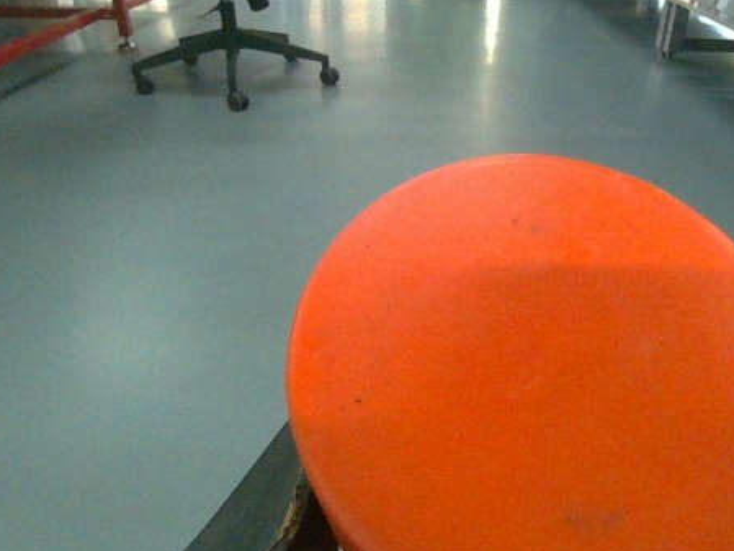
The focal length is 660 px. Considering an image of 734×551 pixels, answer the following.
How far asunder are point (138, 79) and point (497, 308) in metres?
2.300

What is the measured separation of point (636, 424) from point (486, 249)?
0.071ft

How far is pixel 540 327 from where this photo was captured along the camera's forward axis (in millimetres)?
61

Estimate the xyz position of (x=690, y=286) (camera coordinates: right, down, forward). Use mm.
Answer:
(31, 1, 61)

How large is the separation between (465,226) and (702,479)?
0.108 ft

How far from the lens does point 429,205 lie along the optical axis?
0.220 ft

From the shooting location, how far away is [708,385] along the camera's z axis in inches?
2.35

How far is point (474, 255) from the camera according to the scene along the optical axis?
0.208 feet

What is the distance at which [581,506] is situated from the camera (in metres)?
0.059

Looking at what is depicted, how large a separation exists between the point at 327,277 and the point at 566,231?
0.024 m

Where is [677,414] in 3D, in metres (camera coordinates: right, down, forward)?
(0.029, 0.013, 0.059)

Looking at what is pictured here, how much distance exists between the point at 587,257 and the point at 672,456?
2.0 centimetres

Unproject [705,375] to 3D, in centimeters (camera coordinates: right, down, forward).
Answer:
(3.2, 1.0, 6.0)

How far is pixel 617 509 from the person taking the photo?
5.9cm

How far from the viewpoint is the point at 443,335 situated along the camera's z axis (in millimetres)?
62

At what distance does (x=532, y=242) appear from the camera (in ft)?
0.206

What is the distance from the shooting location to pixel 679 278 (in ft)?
0.200
